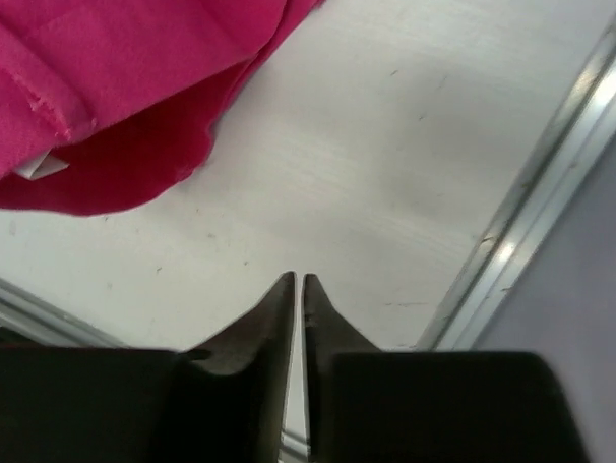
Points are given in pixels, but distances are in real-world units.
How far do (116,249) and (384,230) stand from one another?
19.5 centimetres

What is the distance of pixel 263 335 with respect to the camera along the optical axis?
0.290 feet

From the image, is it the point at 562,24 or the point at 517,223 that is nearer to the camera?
the point at 562,24

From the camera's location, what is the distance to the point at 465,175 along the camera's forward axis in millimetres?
202

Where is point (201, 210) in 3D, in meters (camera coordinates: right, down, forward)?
(-0.068, -0.014, 0.257)

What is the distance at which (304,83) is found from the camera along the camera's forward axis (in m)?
0.209

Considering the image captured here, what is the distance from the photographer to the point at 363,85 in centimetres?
20.1

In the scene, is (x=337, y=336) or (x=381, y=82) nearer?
(x=337, y=336)

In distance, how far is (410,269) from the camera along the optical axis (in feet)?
0.753

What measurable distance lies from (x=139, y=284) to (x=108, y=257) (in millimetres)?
30

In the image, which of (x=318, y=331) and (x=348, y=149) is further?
(x=348, y=149)

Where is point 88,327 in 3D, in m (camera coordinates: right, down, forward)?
(-0.183, 0.080, 0.333)

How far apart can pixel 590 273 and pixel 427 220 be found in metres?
0.086

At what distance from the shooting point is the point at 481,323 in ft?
0.747

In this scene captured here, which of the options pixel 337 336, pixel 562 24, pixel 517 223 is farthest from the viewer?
pixel 517 223

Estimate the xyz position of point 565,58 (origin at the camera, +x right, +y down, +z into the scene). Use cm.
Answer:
(11.4, -7.6, 17.3)

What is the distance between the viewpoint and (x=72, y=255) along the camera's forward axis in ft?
1.007

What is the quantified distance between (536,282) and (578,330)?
0.036 m

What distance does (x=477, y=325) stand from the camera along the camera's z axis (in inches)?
9.01

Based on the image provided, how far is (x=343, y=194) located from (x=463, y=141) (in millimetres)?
68

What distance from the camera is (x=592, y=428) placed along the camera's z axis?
23.0 centimetres

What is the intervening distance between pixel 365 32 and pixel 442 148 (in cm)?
6.8

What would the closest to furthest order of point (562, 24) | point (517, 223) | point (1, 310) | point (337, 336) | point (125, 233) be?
1. point (337, 336)
2. point (562, 24)
3. point (517, 223)
4. point (125, 233)
5. point (1, 310)
